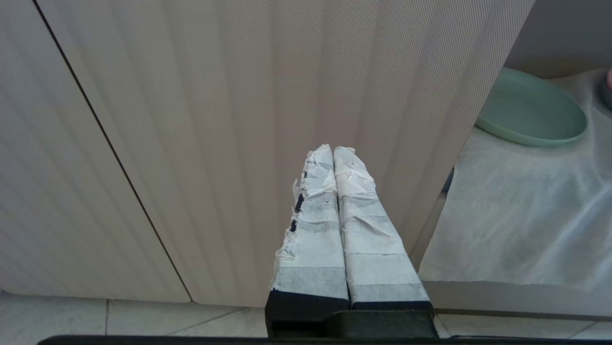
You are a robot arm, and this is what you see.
The spot at pixel 260,187 vs the spot at pixel 329,87, which is nearer the lens?
=> The spot at pixel 329,87
Determine the distance from the spot at pixel 562,26 to the spot at pixel 329,87. Roughly is fine. Don't use digits.
=> Fifty-nine centimetres
closer to camera: the spot at pixel 284,32 or the spot at pixel 171,262?
=> The spot at pixel 284,32
At what distance from the camera does the spot at pixel 562,26 appear? Roughly is fine. Don't use digits.
=> Sixty centimetres
